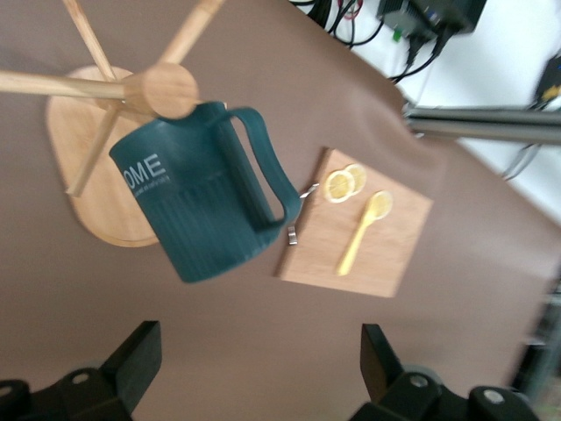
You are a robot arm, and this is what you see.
Measure the sideways offset of the dark teal cup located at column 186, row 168 from the jaws. (Unit: millimeters) Count right as positive. -> -44
How far away along the pointing direction is the dark teal cup from the gripper fingertips, in millimeters? -> 35
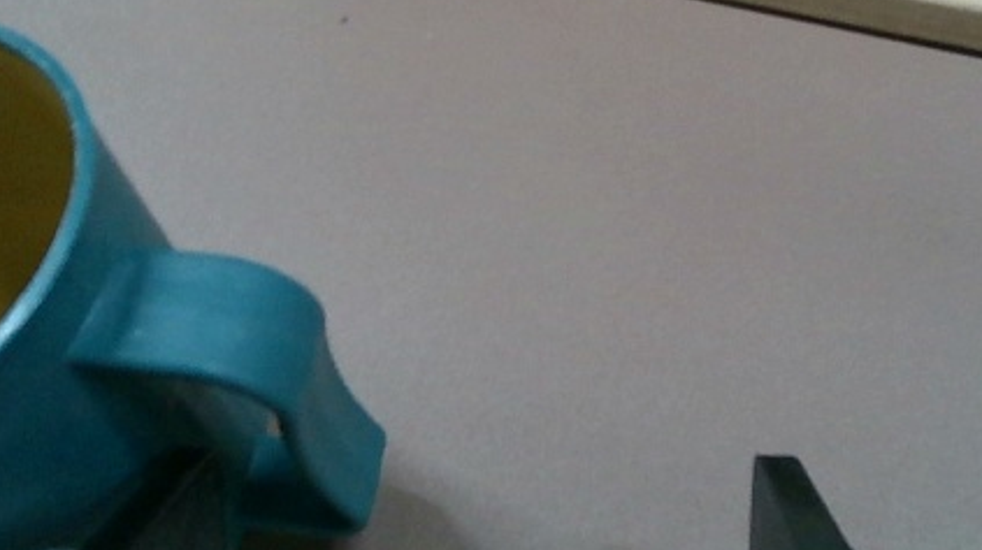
Measure the sideways offset of the dark teal cup from the jaws. (Unit: millimeters) Count right as positive. -> -49
